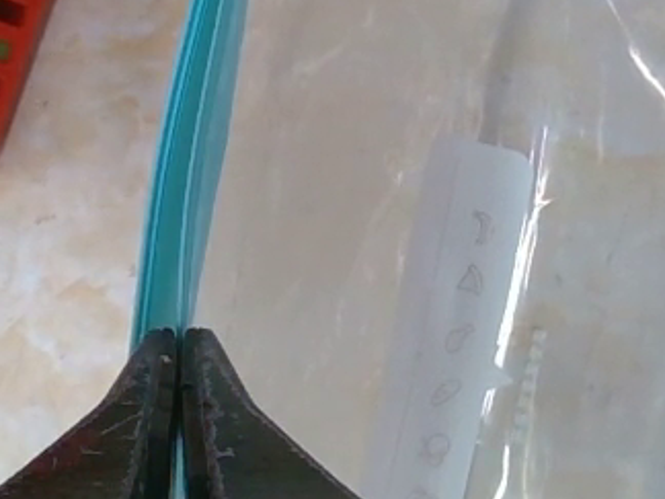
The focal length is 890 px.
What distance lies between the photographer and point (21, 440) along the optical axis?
32.1 cm

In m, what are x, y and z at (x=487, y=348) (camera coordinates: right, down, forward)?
(0.044, 0.028, 0.267)

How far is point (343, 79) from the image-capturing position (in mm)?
289

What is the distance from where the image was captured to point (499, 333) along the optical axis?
26.6 cm

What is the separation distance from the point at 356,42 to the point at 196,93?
15.6 cm

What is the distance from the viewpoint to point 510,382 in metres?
0.265

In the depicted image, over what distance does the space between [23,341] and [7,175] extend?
6.6 cm

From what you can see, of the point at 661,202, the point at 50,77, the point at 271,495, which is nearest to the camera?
the point at 271,495

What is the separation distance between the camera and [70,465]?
8.8 cm

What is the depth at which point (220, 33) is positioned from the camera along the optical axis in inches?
5.59

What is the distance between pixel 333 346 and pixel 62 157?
128 millimetres

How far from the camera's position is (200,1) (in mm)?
141

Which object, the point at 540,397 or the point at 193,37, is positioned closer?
the point at 193,37

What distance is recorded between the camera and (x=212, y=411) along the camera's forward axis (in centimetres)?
10.6

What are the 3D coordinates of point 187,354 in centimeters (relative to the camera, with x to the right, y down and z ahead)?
(-2.2, 1.6, 13.2)

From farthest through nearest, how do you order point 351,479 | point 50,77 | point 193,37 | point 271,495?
1. point 50,77
2. point 351,479
3. point 193,37
4. point 271,495

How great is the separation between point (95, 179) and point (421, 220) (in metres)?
0.123

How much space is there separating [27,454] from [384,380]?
0.459ft

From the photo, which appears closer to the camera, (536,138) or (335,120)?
(536,138)

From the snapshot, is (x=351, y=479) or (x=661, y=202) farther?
(x=351, y=479)

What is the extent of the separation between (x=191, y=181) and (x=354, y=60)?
0.514 ft

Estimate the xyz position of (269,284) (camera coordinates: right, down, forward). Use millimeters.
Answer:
(-21, 11, 292)

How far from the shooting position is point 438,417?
270mm
